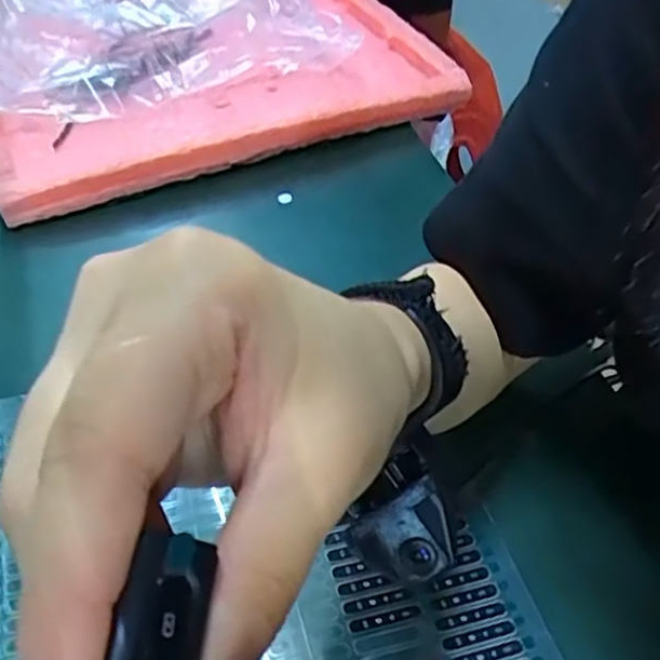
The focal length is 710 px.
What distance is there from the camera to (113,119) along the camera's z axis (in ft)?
1.94

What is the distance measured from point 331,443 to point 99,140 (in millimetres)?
509

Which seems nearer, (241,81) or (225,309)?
(225,309)

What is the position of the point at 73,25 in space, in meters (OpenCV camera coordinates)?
(-0.220, -0.256, 0.642)

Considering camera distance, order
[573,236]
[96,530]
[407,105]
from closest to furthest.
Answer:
[96,530] → [573,236] → [407,105]

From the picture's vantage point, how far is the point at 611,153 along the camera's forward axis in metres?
0.25

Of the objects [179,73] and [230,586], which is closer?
[230,586]

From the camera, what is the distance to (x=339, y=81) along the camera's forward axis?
634 mm

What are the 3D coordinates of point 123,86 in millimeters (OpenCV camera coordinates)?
(-170, -195, 610)

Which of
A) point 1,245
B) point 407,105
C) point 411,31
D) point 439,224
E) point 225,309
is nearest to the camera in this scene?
point 225,309

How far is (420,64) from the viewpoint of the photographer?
625 millimetres

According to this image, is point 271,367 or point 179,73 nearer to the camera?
point 271,367

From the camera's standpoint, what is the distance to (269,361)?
12.4cm

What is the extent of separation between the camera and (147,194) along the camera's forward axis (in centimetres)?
53.8

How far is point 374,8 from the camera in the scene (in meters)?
0.69

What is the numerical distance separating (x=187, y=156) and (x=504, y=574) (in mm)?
367

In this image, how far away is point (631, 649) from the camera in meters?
0.31

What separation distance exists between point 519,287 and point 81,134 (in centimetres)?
40.9

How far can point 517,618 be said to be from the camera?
0.30m

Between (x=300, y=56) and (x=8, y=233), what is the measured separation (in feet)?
0.89

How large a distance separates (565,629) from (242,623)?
26.8 centimetres

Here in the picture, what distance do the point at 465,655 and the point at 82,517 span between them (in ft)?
0.80

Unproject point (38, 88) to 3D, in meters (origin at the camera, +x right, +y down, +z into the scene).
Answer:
(-0.223, -0.180, 0.565)
